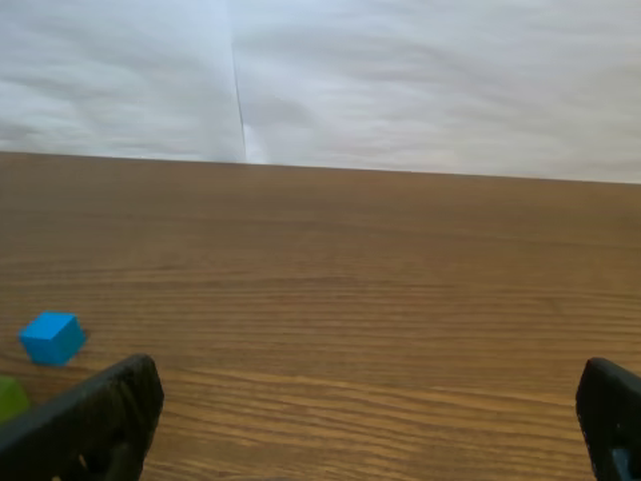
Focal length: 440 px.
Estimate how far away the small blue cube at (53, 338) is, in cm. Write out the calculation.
Actual size ≈ 3.8 cm
Edges: (36, 318), (70, 357)
Apparent size = √((70 − 36)² + (357 − 318)²) = 52 px
Depth = focal length × actual size ÷ apparent size = 440 × 3.8 ÷ 52 = 32.2 cm
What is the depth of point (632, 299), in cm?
40.0
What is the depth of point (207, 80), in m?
0.589
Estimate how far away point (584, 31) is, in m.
0.514
